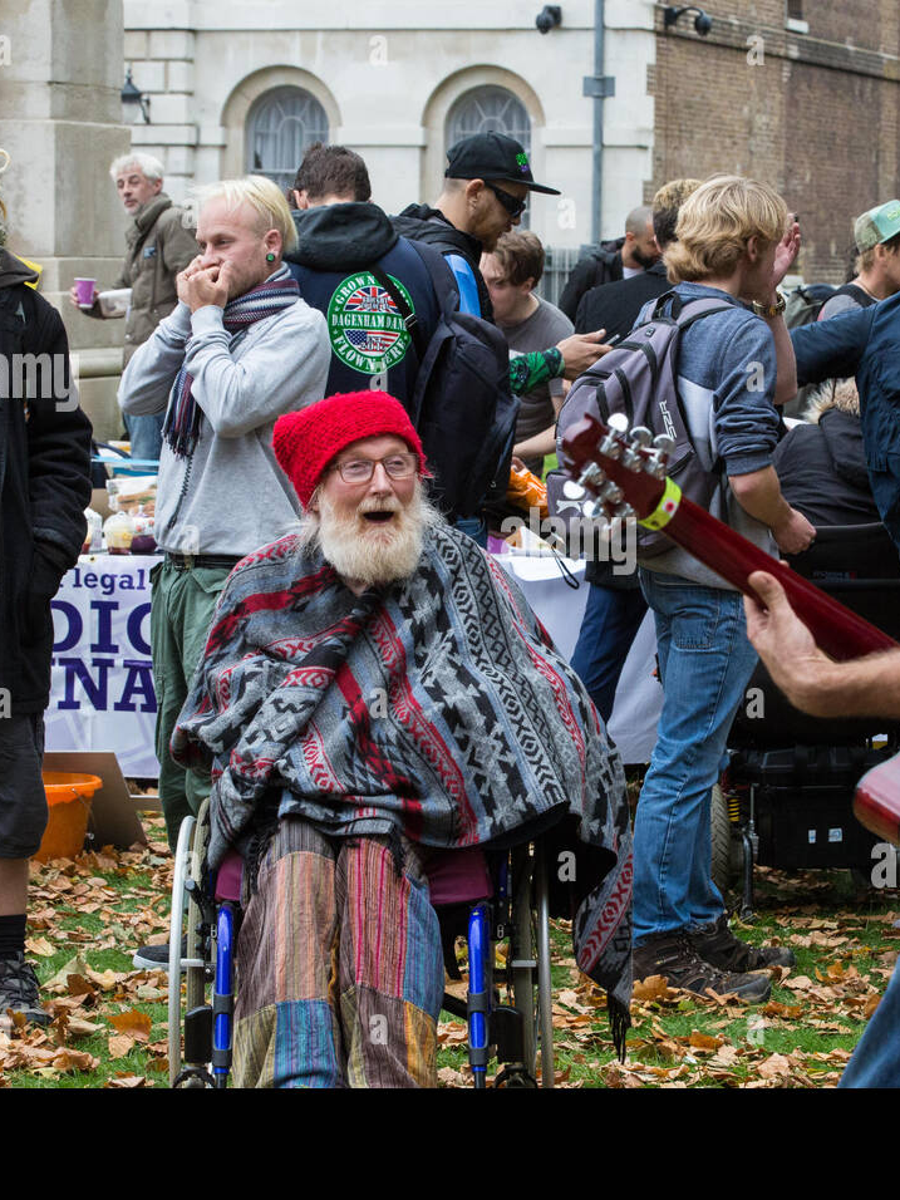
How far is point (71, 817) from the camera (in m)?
7.465
